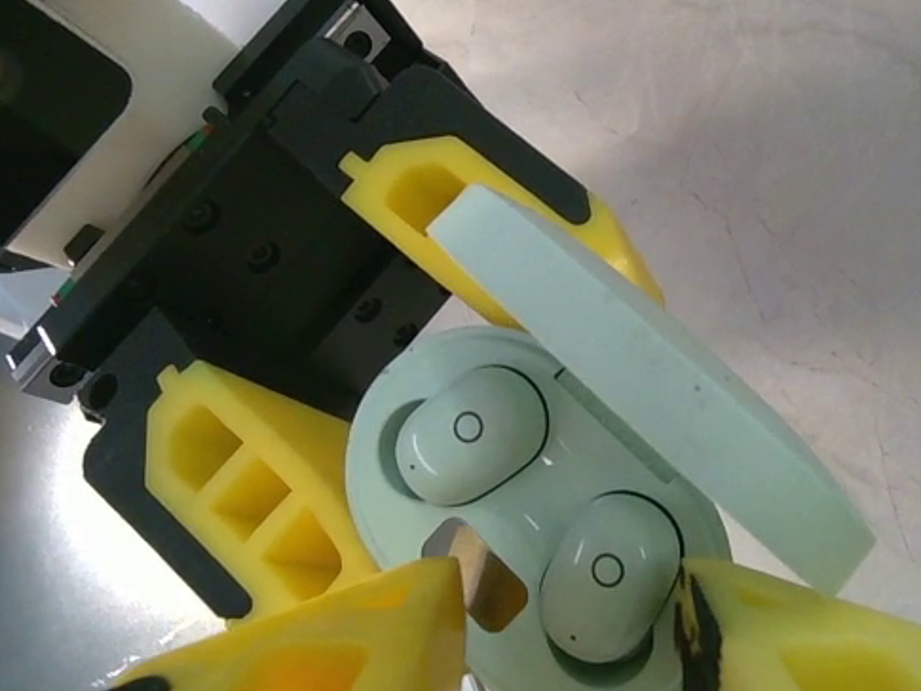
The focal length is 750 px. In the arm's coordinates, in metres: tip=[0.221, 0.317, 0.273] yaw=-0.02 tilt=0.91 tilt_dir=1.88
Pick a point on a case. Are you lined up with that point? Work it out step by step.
Case: pixel (517, 513)
Where the gripper would land if it went straight down: (572, 597)
Offset right in the image ≈ -0.007 m
Offset up in the image ≈ 0.010 m
Image right, in the arm's axes = (cos(yaw), sin(yaw)) = (cos(-0.02), sin(-0.02)) = (1.000, -0.020)
Image up, in the arm's axes = (-sin(yaw), cos(yaw)) = (0.020, 1.000)
Move = offset right × image right + offset up × image up = -0.007 × (1.000, -0.020) + 0.010 × (0.020, 1.000) = (-0.007, 0.010) m
New position = tip + move = (0.221, 0.317) + (-0.007, 0.010) = (0.214, 0.327) m
Distance to move = √((-0.007)² + 0.010²) = 0.012 m
Lined up (within 0.02 m)? 0.012 < 0.02, so yes
